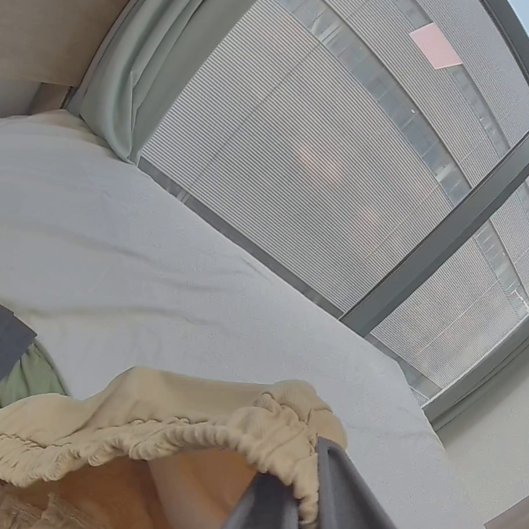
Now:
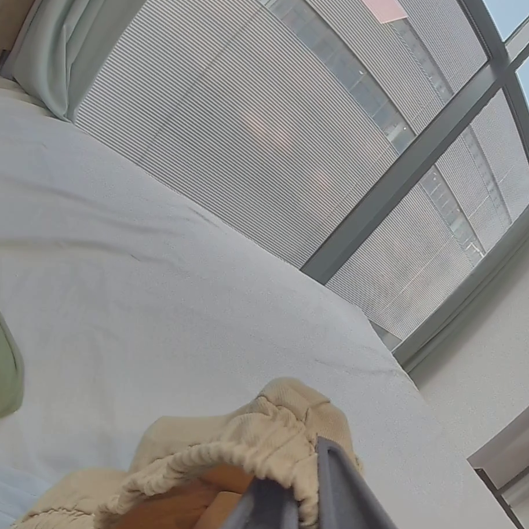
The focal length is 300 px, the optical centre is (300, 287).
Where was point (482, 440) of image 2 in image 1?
[506, 504]
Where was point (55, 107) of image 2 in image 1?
[120, 148]
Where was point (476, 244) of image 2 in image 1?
[522, 296]
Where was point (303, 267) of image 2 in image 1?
[349, 313]
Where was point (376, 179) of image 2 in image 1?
[426, 231]
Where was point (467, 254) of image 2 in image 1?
[513, 305]
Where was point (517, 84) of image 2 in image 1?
out of view
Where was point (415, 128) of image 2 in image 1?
[466, 173]
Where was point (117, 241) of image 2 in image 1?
[175, 300]
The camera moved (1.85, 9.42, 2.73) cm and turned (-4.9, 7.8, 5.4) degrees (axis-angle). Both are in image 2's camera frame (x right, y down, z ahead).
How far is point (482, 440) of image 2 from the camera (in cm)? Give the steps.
Match in image 1: (506, 504)
Lens distortion: too large to triangulate
Depth ≈ 158.7 cm
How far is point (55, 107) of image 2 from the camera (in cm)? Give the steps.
Match in image 1: (120, 148)
Lens distortion: too large to triangulate
Depth ≈ 69.1 cm
